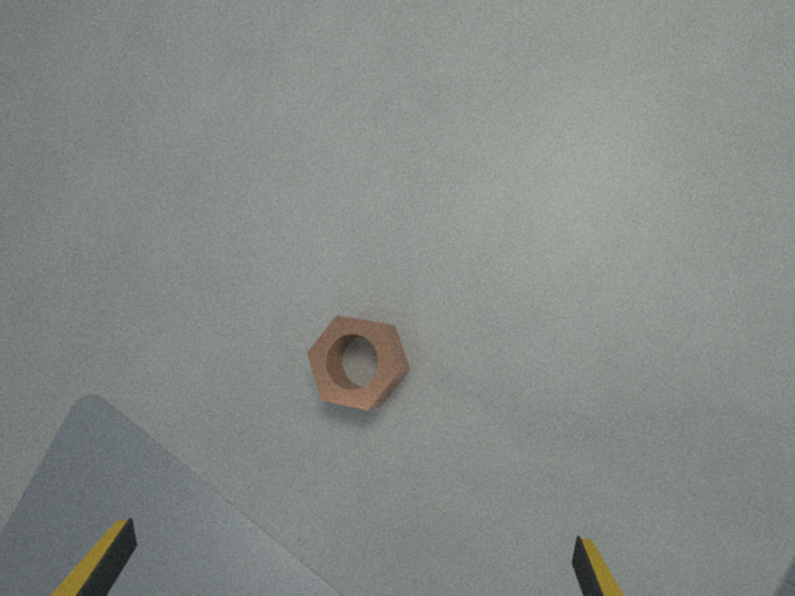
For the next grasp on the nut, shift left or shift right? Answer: Left.
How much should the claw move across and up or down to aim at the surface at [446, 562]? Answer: 3.1 cm to the right and 8.9 cm down to line up with the surface at [446, 562].
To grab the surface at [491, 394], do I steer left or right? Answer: Confirmed: right.
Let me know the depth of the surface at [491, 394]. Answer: It's roughly 23.5 cm from the lens.
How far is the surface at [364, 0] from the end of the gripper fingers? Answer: That's about 25.8 cm.
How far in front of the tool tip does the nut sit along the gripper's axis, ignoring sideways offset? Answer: The nut is 11.5 cm ahead.
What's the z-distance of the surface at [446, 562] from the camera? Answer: It's about 23.2 cm away.
